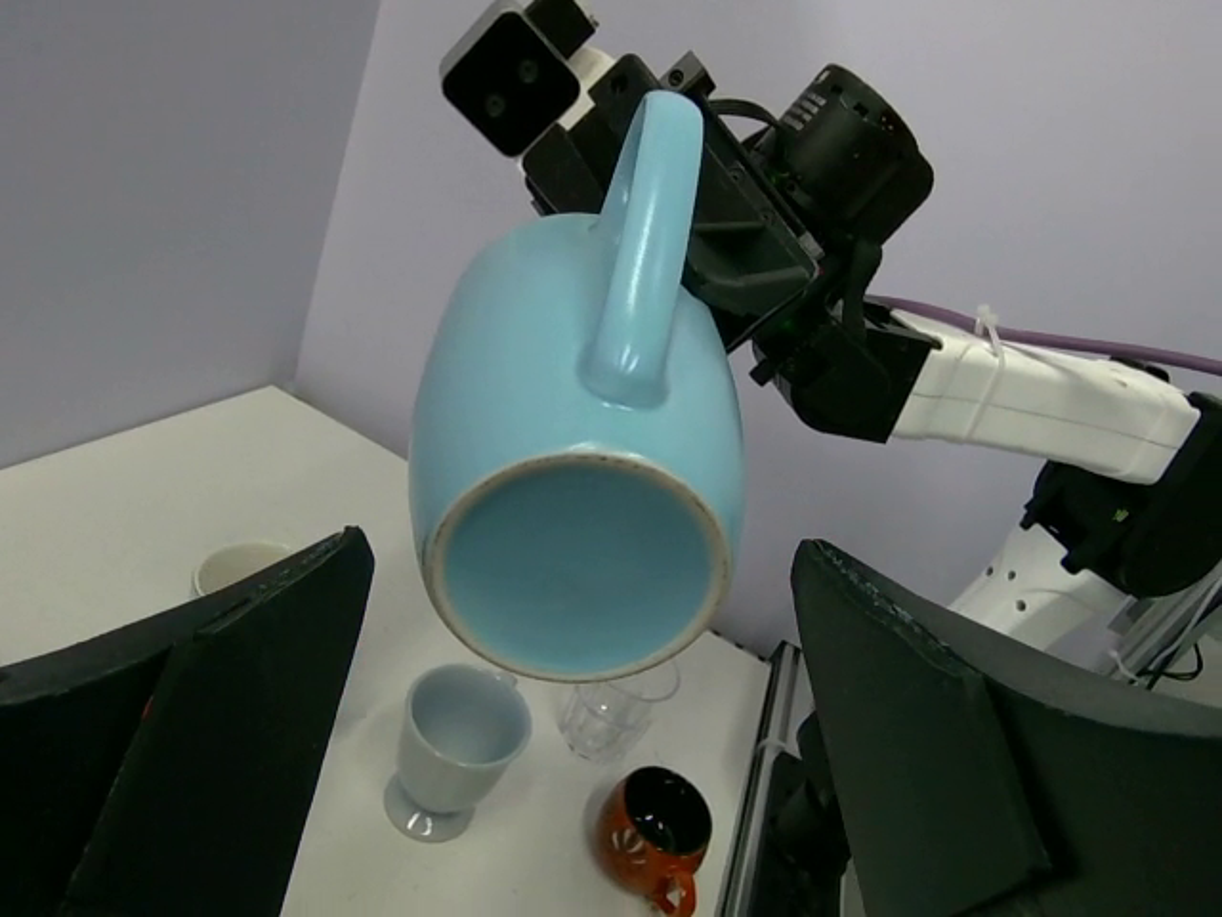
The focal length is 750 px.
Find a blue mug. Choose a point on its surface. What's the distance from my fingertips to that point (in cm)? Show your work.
Where the fingertips would meet: pixel (578, 552), depth ≈ 14.9 cm
Blue mug: pixel (575, 453), depth ≈ 12.7 cm
Forward = object depth - fingertip depth = 12.7 - 14.9 = -2.2 cm
Right of the fingertips ≈ 0.0 cm
Down from the fingertips ≈ -1.9 cm
Total distance = √(forward² + right² + down²) = √((-2.2)² + 0.0² + (-1.9)²) = 2.9 cm
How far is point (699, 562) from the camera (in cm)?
14.1
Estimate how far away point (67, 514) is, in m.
0.629
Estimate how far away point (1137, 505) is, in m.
0.432
